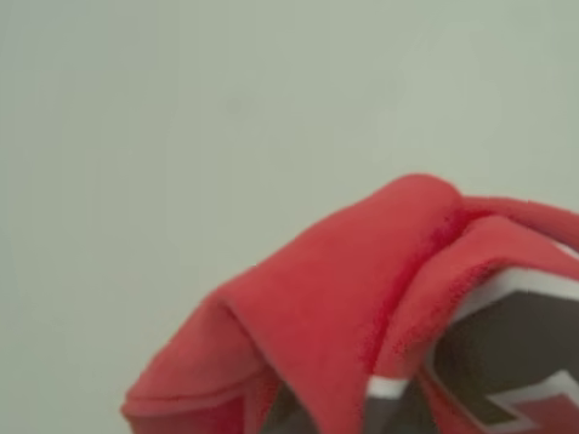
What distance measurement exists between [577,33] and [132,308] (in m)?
0.430

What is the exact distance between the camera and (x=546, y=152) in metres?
0.512

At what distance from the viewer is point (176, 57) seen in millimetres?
435

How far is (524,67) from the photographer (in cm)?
49.7

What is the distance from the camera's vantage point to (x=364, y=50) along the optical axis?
1.533 ft

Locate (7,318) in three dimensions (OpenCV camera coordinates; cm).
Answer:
(-18.8, 6.9, 42.0)

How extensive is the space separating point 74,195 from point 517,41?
36.3 centimetres

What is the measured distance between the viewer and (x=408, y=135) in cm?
48.0

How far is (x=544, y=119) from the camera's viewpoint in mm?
508

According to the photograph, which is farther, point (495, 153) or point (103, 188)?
point (495, 153)

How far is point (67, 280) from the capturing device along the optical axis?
1.409 feet

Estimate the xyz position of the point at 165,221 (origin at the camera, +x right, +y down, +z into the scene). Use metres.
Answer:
(-0.086, 0.004, 0.444)

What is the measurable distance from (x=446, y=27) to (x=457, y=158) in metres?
0.101

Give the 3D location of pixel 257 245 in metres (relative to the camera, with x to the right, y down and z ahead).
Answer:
(-0.022, 0.022, 0.463)

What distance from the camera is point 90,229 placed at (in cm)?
43.0

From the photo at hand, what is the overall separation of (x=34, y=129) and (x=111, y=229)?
3.04 inches

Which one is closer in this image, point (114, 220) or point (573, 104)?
point (114, 220)

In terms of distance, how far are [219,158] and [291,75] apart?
0.265 feet

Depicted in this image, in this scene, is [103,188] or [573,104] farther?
[573,104]

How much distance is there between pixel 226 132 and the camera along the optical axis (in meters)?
0.449

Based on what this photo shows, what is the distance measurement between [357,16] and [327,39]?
29 millimetres
